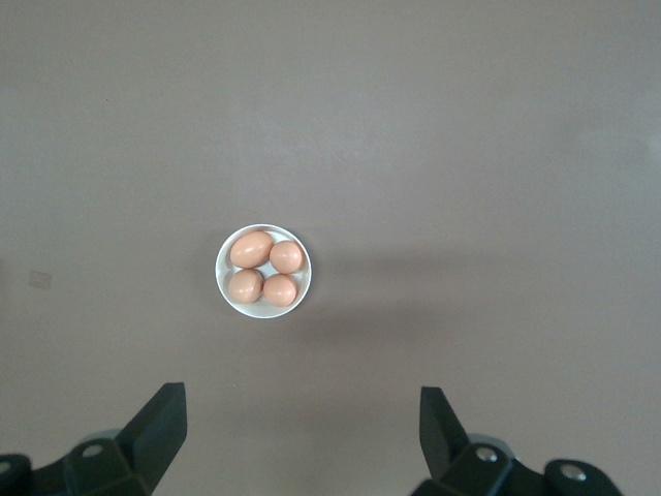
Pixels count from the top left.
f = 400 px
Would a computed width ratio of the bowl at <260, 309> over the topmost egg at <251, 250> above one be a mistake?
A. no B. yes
A
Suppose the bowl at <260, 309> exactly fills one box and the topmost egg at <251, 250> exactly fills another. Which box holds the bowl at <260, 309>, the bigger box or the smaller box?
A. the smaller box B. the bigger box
B
